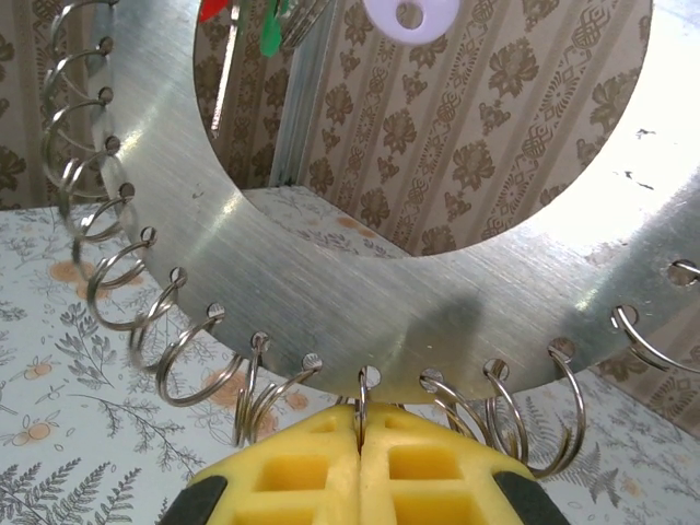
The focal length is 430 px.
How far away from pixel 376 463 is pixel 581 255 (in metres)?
0.050

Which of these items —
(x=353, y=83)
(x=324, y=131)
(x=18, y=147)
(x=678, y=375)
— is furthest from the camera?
(x=324, y=131)

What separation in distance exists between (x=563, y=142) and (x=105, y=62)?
21.90 inches

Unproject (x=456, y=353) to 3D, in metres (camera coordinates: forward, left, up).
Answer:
(0.082, -0.020, -0.017)

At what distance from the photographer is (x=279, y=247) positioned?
0.281 feet

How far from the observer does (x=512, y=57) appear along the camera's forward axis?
1.834ft

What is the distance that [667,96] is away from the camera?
7.3 centimetres

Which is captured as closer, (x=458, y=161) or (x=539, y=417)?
(x=539, y=417)

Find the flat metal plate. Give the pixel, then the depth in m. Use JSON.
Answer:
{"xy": [329, 296], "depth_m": 0.084}

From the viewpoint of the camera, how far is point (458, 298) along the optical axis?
3.18 inches

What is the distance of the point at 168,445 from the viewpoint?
0.976 feet

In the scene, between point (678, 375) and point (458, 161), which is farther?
point (458, 161)

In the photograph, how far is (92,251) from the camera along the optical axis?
46.1 cm

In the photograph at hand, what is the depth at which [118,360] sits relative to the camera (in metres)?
0.349

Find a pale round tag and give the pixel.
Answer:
[407, 16]

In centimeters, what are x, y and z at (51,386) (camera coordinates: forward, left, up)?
(31.2, 22.3, -9.2)

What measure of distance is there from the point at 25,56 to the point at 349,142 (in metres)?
0.466

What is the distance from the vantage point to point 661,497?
1.242 feet

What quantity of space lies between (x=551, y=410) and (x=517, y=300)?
1.406 feet
